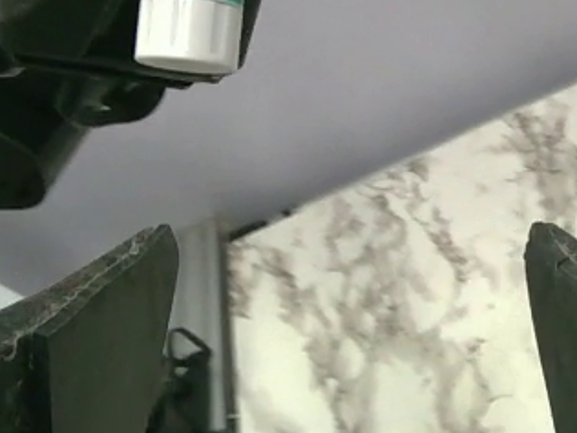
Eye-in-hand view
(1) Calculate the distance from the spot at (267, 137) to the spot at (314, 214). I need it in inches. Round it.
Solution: 4 in.
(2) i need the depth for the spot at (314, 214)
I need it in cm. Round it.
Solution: 78 cm.
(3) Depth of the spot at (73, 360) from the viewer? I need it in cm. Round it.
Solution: 11 cm.
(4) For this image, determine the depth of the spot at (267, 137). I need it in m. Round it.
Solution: 0.79 m.
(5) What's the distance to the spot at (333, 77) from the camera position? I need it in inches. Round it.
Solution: 29 in.
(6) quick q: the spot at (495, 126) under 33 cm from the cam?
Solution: No.
